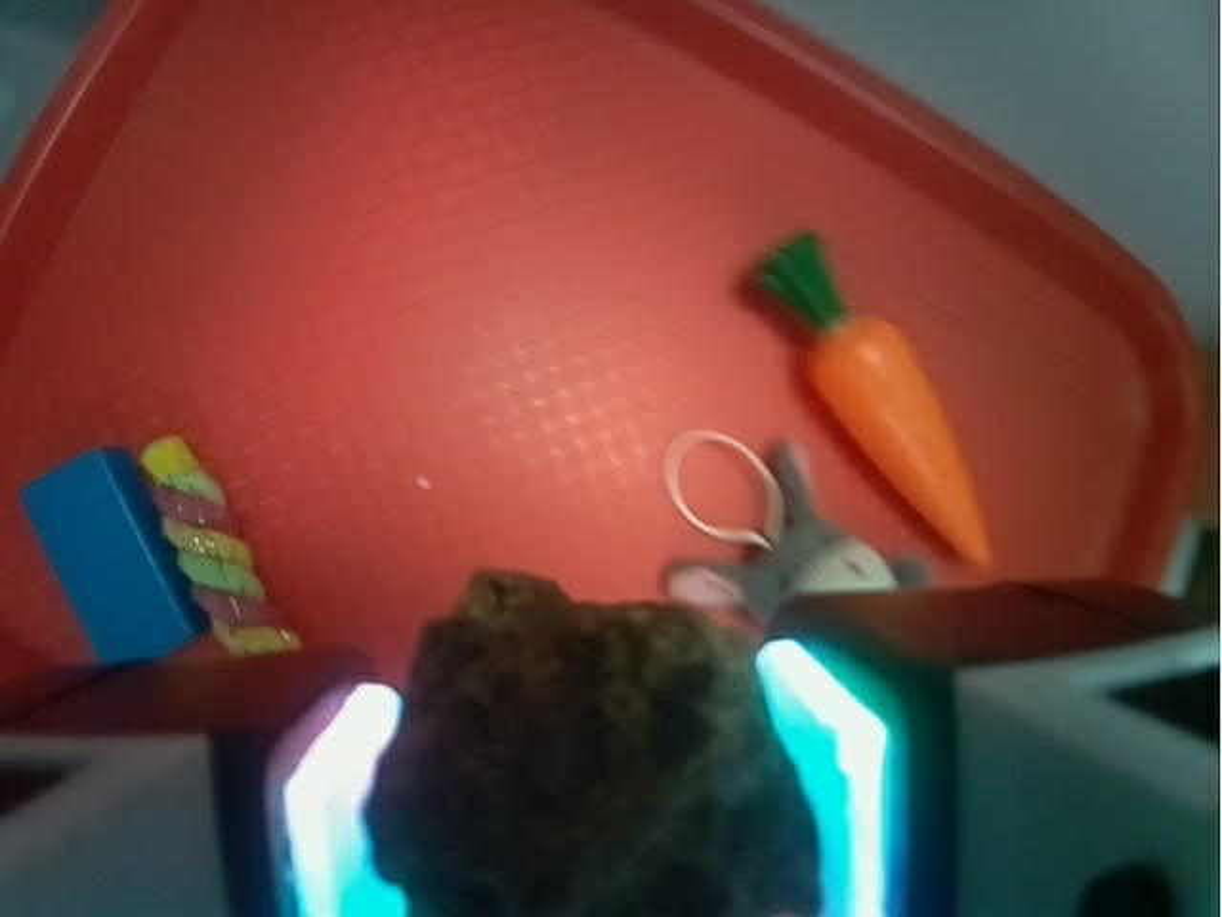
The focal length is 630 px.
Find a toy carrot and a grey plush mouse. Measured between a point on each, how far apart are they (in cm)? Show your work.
Toy carrot: pixel (890, 413), depth ≈ 19.0 cm
Grey plush mouse: pixel (812, 564), depth ≈ 17.9 cm
Difference in the image plane ≈ 5.3 cm
Depth difference = 19.0 − 17.9 = 1.1 cm
Distance = √(difference in the image plane² + depth difference²) = √(5.3² + 1.1²) = 5.4 cm
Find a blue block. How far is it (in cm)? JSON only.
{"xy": [107, 556], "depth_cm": 16.5}
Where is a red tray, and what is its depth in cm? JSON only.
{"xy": [478, 251], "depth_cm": 19.2}
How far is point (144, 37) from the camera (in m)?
0.17
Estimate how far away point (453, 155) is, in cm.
19.1
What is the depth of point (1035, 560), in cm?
21.8
